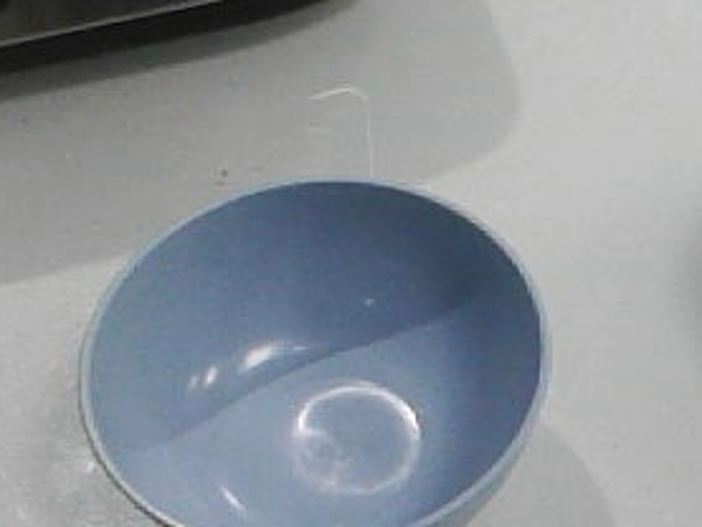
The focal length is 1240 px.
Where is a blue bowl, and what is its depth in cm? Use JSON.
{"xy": [312, 378], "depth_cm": 41.3}
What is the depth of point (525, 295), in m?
0.367
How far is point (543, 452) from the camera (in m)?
0.401
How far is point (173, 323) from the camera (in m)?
0.390
